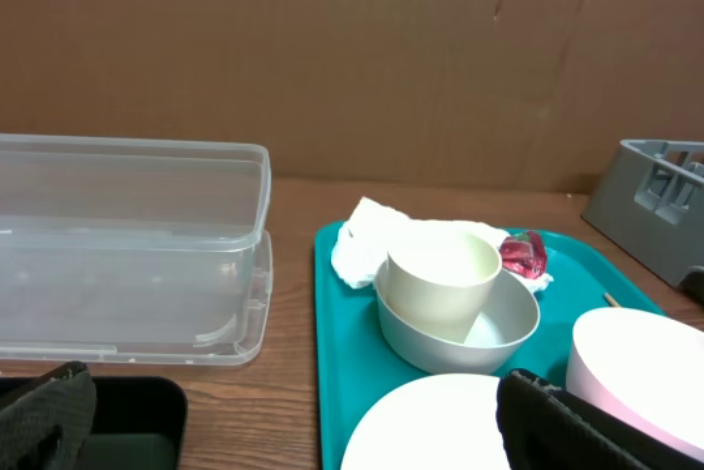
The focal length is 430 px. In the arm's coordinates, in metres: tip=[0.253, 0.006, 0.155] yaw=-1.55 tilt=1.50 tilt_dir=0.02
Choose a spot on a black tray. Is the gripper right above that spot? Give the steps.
Black tray: at (136, 438)
Going straight down, the gripper lands: below the image
Gap right in the image: about -0.086 m
Gap up in the image: about 0.090 m
Image right, in the arm's axes = (cos(yaw), sin(yaw)) = (cos(-1.55), sin(-1.55)) = (0.021, -1.000)
Image up, in the arm's axes = (-sin(yaw), cos(yaw)) = (1.000, 0.021)
Move = gap right * image right + gap up * image up = -0.086 * (0.021, -1.000) + 0.090 * (1.000, 0.021) = (0.088, 0.088) m
New position = tip + move = (0.253, 0.006) + (0.088, 0.088) = (0.341, 0.094) m
Length of the move = sqrt(0.088^2 + 0.088^2) = 0.124 m
Lined up (within 0.02 m)? 0.124 >= 0.02, so no
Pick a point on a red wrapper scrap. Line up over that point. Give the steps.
Red wrapper scrap: at (522, 250)
Going straight down, the gripper lands: below the image
Gap right in the image: about 0.221 m
Gap up in the image: about 0.278 m
Image right, in the arm's axes = (cos(yaw), sin(yaw)) = (cos(-1.55), sin(-1.55)) = (0.021, -1.000)
Image up, in the arm's axes = (-sin(yaw), cos(yaw)) = (1.000, 0.021)
Move = gap right * image right + gap up * image up = 0.221 * (0.021, -1.000) + 0.278 * (1.000, 0.021) = (0.283, -0.215) m
New position = tip + move = (0.253, 0.006) + (0.283, -0.215) = (0.536, -0.209) m
Length of the move = sqrt(0.283^2 + (-0.215)^2) = 0.355 m
Lined up before the move (within 0.02 m)? 0.355 >= 0.02, so no
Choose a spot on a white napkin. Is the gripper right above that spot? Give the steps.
White napkin: at (377, 222)
Going straight down, the gripper lands: below the image
Gap right in the image: about 0.091 m
Gap up in the image: about 0.333 m
Image right, in the arm's axes = (cos(yaw), sin(yaw)) = (cos(-1.55), sin(-1.55)) = (0.021, -1.000)
Image up, in the arm's axes = (-sin(yaw), cos(yaw)) = (1.000, 0.021)
Move = gap right * image right + gap up * image up = 0.091 * (0.021, -1.000) + 0.333 * (1.000, 0.021) = (0.335, -0.084) m
New position = tip + move = (0.253, 0.006) + (0.335, -0.084) = (0.588, -0.078) m
Length of the move = sqrt(0.335^2 + (-0.084)^2) = 0.345 m
Lined up (within 0.02 m)? 0.345 >= 0.02, so no
